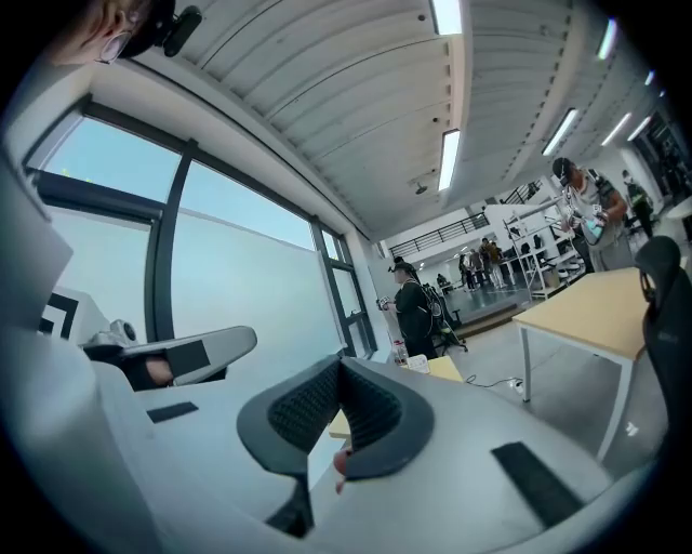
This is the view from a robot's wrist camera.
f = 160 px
What is the Euclidean distance between point [276, 368] and the spot at pixel [416, 365]? A rough figure will do.
Answer:
0.9 metres.
Figure out whether point [278, 169] or the spot at pixel [416, 365] is nearer the camera.
Answer:
The spot at pixel [416, 365].
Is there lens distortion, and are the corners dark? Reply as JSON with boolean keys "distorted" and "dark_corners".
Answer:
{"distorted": true, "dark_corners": true}
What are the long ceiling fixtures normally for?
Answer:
Lighting the room.
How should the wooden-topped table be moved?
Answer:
Lift it by the frame, ideally with two people.
